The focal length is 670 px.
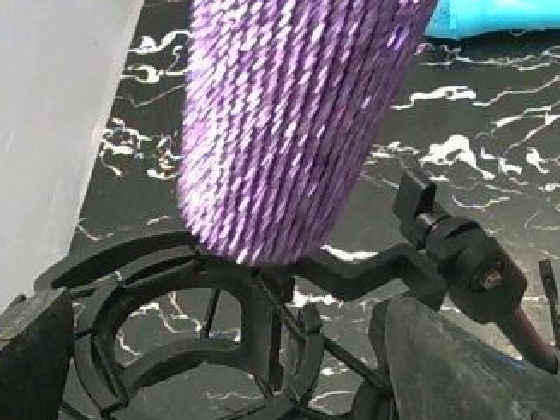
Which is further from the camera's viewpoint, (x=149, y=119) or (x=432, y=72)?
(x=149, y=119)

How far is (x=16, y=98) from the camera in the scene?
0.596 m

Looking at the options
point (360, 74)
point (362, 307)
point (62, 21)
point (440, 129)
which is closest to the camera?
point (360, 74)

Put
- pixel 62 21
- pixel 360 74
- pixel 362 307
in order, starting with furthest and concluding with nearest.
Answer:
1. pixel 62 21
2. pixel 362 307
3. pixel 360 74

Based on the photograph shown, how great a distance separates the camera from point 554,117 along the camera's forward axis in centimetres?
51.8

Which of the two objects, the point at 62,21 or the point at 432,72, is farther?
the point at 62,21

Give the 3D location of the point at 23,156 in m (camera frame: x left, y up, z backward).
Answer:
(0.237, 0.049, -0.605)

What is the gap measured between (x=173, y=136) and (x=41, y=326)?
54.3cm

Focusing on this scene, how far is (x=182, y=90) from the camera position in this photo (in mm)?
677

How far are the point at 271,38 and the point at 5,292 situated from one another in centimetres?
54.7

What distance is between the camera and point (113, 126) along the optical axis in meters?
0.693

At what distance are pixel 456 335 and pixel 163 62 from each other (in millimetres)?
632

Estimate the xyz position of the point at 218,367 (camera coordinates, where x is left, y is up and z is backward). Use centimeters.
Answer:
(5.0, -12.7, -53.5)

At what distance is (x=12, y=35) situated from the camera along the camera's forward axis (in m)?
0.592

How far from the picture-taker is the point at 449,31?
1.819ft

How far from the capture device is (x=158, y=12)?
73.9cm

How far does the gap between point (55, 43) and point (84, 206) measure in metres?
0.161

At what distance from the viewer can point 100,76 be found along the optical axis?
2.295 feet

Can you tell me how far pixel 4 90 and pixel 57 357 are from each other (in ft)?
1.671

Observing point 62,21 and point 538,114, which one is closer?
point 538,114

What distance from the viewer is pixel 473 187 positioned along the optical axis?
51.9cm

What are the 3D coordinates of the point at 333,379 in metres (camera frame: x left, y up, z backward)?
(-0.039, -0.126, -0.498)

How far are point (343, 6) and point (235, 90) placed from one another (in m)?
0.022
